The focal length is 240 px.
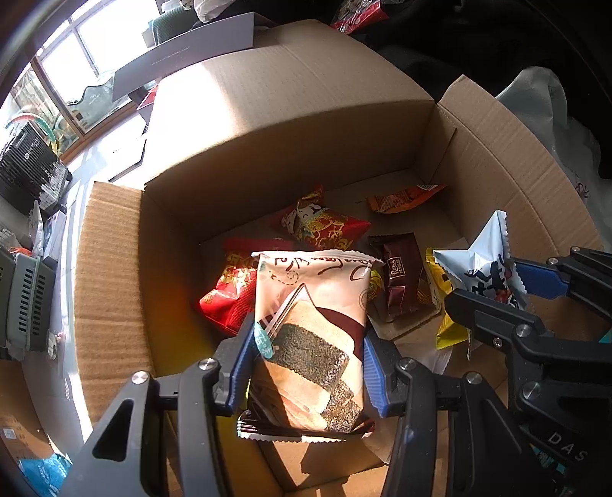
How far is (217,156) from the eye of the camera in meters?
0.130

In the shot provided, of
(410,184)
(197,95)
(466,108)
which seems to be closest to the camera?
(466,108)

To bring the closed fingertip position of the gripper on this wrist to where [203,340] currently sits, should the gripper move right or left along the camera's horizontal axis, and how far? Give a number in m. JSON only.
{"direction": "left", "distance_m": 0.067}

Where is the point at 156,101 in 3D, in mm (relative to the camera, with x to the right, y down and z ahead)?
(-142, -150, 151)

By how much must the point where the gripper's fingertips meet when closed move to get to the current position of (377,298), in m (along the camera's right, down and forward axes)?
(0.052, -0.006, 0.033)

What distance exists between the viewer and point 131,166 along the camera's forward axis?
0.838m

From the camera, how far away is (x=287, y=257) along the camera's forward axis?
4.21 inches

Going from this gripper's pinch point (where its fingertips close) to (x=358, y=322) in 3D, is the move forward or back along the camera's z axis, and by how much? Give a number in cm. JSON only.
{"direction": "back", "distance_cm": 3.3}

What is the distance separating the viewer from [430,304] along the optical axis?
160 mm

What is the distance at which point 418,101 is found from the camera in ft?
0.449

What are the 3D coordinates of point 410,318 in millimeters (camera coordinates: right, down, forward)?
(79, 44, 159)

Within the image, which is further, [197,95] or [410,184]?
[410,184]

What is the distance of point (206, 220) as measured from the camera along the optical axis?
17.0 cm

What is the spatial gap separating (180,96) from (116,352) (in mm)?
200

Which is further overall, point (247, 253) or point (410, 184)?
point (410, 184)

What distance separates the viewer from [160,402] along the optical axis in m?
0.060

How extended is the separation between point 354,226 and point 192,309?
0.123 meters

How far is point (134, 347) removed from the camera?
7.6 centimetres

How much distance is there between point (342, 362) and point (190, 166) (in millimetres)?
139

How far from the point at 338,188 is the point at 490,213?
13.4cm

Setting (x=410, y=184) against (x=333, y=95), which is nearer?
(x=333, y=95)

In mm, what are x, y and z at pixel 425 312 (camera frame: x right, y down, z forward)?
(91, 41, 159)

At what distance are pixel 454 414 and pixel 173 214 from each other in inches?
7.71

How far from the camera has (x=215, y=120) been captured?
131 millimetres

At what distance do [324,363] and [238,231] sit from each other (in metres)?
0.135

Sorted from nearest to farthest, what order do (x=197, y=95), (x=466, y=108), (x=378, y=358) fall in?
(x=378, y=358), (x=466, y=108), (x=197, y=95)

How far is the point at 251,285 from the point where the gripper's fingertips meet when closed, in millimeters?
40
